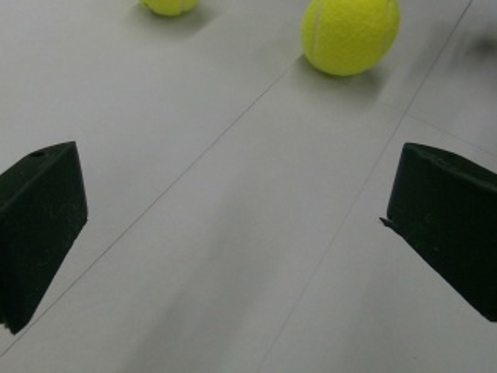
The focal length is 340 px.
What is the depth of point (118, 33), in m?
0.280
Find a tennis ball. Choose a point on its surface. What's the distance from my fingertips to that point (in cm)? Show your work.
Where the fingertips would meet: at (230, 171), depth: about 10.8 cm
Tennis ball: at (350, 27), depth: about 21.8 cm
Forward = object depth - fingertip depth = 21.8 - 10.8 = 11.0 cm
Right of the fingertips: about 8.3 cm
Down from the fingertips: about -9.9 cm
Distance = sqrt(forward^2 + right^2 + down^2) = sqrt(11.0^2 + 8.3^2 + (-9.9)^2) = 17.0 cm
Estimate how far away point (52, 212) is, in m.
0.076
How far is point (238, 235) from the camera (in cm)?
18.2
